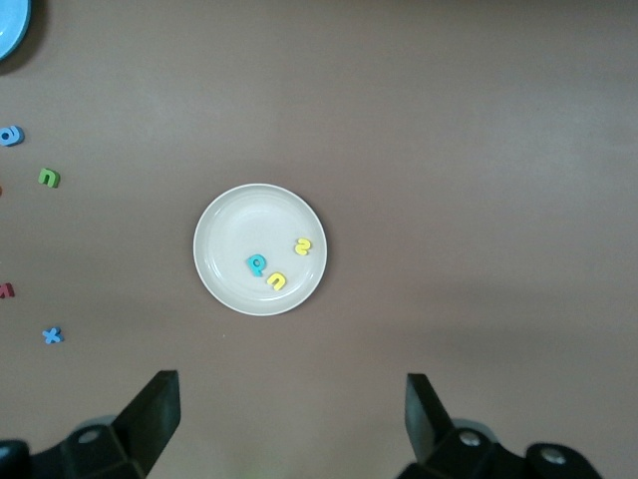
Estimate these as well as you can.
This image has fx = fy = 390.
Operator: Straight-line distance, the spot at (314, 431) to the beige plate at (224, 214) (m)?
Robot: Around 0.387 m.
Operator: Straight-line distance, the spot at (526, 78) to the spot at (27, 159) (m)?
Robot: Around 0.751 m.
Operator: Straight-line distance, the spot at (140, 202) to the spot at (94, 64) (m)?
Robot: Around 0.208 m.
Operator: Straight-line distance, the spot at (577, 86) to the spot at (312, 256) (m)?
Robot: Around 0.455 m.
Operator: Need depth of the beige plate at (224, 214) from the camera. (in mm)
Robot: Around 576 mm.
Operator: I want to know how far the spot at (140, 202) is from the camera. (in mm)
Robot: Around 589 mm.
